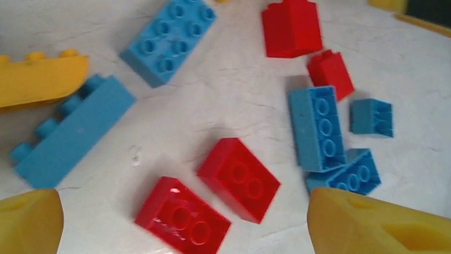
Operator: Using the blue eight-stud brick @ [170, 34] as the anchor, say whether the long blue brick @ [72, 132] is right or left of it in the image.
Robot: left
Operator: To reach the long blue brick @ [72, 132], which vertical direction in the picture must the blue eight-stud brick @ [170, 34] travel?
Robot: down
